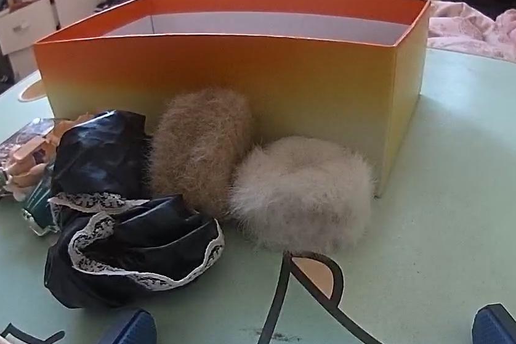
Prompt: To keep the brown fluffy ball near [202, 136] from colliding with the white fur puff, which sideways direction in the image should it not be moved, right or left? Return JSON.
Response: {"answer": "right"}

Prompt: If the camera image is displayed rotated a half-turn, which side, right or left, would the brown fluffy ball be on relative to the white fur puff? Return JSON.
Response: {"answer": "right"}

